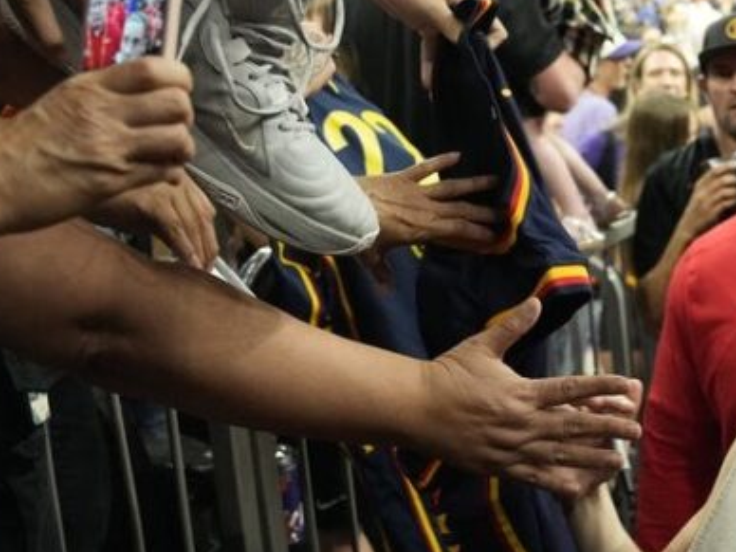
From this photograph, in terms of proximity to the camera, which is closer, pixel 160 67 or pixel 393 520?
pixel 160 67

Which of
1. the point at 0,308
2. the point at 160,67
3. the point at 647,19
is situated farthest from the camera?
the point at 647,19

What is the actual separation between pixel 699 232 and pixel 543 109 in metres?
0.52

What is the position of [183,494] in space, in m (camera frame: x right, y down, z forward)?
(-0.31, 0.37, 2.67)

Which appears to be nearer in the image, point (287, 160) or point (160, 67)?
point (160, 67)

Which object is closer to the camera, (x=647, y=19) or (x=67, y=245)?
(x=67, y=245)

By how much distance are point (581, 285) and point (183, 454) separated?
3.81 ft

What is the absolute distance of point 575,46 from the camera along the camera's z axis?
4.59 metres

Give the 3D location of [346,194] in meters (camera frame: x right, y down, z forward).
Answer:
(-0.02, -0.09, 1.64)

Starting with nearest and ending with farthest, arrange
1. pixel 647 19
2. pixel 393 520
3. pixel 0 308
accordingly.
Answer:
pixel 0 308
pixel 393 520
pixel 647 19

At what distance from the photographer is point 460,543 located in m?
2.08

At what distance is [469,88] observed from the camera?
73.8 inches

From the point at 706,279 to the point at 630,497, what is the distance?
1743 millimetres

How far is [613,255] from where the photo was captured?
4719 mm

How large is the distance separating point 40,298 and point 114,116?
1.15ft

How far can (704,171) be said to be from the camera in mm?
4482

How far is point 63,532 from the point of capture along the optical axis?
98.7 inches

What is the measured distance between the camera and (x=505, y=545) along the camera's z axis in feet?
6.74

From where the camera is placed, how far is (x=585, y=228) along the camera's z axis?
4.50m

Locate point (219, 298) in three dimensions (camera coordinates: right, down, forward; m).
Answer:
(-0.15, 0.02, 1.64)

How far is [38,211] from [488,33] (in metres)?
0.78

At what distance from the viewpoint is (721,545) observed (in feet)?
7.33

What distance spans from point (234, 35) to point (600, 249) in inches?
115
